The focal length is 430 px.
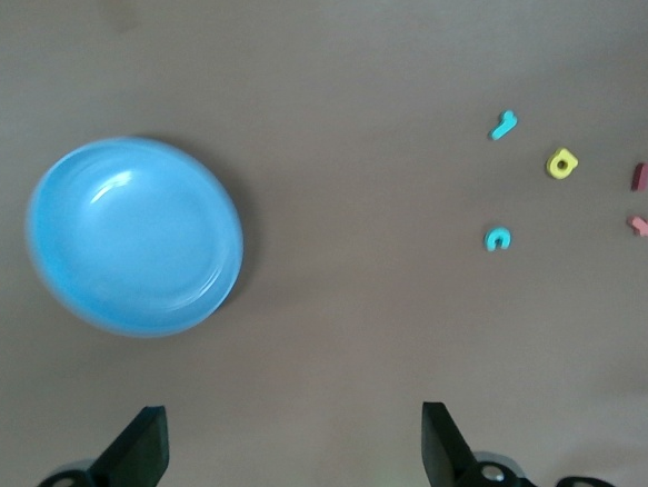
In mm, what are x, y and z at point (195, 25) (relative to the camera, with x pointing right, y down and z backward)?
(-111, -188, -372)

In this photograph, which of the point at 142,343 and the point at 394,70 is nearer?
the point at 394,70

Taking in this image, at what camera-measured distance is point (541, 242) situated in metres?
0.460

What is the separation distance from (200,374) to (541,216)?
0.414 meters

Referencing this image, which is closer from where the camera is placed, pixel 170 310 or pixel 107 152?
pixel 107 152

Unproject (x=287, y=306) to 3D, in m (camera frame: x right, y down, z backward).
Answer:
(-0.040, 0.069, -0.469)

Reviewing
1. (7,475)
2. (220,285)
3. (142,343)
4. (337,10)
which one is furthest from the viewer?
(7,475)

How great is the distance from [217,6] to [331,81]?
4.54 inches

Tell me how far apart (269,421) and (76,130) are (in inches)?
15.06

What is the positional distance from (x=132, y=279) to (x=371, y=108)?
0.965 feet

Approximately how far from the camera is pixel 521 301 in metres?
0.483

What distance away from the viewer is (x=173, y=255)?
0.436 meters

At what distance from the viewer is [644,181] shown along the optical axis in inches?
17.25

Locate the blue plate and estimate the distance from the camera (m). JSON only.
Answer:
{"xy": [133, 239], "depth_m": 0.429}

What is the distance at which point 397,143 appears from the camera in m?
0.416

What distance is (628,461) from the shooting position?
581 mm

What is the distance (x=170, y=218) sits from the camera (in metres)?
0.424

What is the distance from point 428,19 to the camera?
1.247 ft
